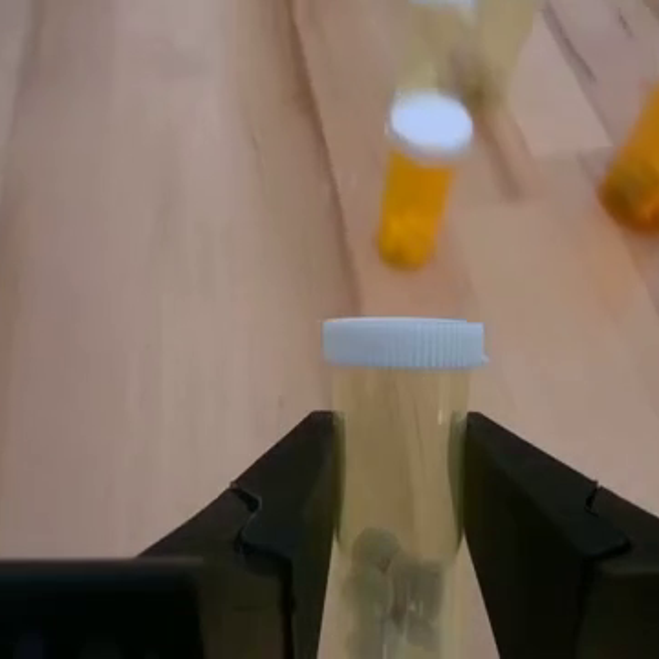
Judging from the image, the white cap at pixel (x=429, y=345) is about 0.024 m long.
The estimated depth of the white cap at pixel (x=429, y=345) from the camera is 0.085 m.
